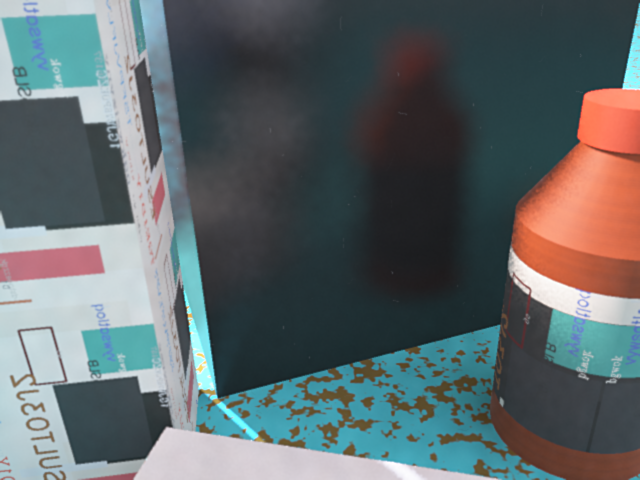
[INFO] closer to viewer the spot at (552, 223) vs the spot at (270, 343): the spot at (552, 223)
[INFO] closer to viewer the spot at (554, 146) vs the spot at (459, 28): the spot at (459, 28)
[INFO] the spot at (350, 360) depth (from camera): 27.3 centimeters
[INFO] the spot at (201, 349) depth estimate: 28.7 centimeters
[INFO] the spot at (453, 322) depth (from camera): 28.6 centimeters
